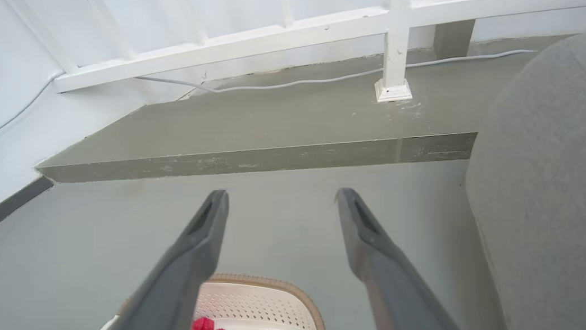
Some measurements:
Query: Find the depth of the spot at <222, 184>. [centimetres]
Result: Along the camera's viewing axis, the spot at <222, 184> is 66.7 cm out.
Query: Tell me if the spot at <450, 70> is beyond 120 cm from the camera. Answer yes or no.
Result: no
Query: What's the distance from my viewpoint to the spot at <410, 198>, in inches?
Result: From the lens, the spot at <410, 198> is about 21.5 in away.
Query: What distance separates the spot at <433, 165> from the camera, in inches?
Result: Along the camera's viewing axis, the spot at <433, 165> is 23.1 in out.
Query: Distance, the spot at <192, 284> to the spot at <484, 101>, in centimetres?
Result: The distance of the spot at <192, 284> from the spot at <484, 101> is about 67.4 cm.
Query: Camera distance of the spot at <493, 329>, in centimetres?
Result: The depth of the spot at <493, 329> is 37.7 cm.
